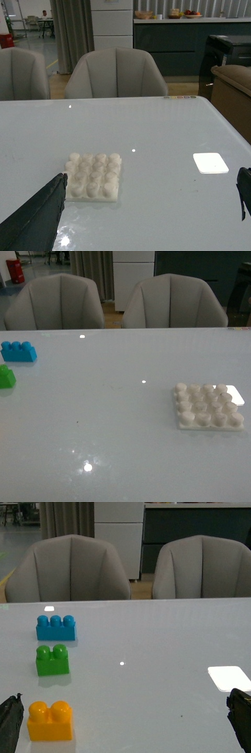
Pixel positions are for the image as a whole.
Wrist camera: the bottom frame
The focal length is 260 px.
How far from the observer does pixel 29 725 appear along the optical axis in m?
0.349

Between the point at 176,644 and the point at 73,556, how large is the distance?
0.586 meters

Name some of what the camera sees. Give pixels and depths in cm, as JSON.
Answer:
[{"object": "blue brick", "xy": [55, 627], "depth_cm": 60.5}, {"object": "green brick", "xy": [51, 660], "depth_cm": 48.3}, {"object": "yellow block", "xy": [50, 721], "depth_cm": 35.1}]

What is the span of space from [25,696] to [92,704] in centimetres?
12.7

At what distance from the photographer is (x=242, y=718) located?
0.312 ft

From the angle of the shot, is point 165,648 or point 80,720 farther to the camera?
point 165,648

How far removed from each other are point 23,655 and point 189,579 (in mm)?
715

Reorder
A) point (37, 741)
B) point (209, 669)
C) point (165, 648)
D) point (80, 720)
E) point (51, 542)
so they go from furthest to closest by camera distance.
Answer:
point (51, 542), point (165, 648), point (209, 669), point (80, 720), point (37, 741)

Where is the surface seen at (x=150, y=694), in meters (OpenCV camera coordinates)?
(0.046, 0.124, 0.475)

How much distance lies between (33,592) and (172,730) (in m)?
0.800

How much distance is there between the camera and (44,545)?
99.3cm

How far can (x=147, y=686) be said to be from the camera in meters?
0.494

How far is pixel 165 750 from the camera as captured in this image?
372 mm

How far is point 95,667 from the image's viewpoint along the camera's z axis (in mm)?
541

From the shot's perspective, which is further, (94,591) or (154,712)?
(94,591)

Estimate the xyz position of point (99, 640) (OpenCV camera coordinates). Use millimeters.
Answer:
(-67, 34, 639)

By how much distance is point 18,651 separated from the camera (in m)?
0.579

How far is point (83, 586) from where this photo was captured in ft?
3.387
